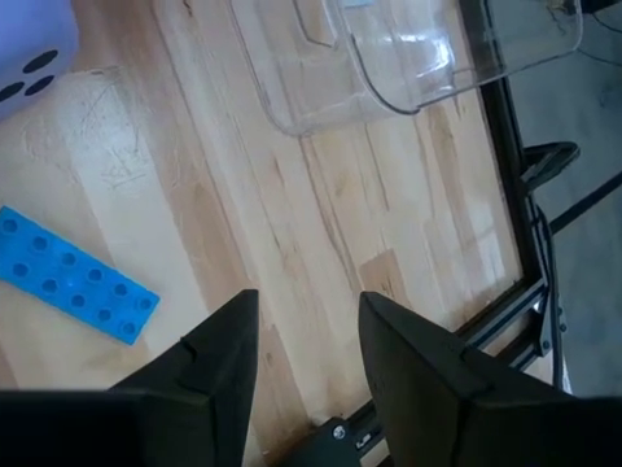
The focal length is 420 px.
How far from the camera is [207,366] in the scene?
0.065 meters

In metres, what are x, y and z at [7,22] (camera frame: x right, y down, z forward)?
(-0.112, -0.078, 0.145)

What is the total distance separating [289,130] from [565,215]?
8.086ft

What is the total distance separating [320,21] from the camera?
223 millimetres

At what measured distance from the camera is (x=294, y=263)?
316 millimetres

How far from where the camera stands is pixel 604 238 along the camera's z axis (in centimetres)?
262.3

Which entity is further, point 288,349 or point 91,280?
point 288,349

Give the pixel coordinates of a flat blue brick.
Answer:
(61, 275)

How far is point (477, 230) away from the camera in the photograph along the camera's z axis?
45.1cm

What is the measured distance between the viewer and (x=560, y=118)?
2379 mm

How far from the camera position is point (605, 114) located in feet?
8.842

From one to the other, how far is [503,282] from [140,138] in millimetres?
400

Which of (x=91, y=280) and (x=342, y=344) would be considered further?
(x=342, y=344)

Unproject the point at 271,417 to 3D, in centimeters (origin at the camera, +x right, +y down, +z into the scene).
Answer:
(-2.9, 13.1, 30.0)

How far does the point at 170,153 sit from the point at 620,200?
10.497 ft

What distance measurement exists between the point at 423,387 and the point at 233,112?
0.830ft

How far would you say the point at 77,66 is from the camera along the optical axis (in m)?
0.230

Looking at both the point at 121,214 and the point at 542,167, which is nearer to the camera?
the point at 121,214
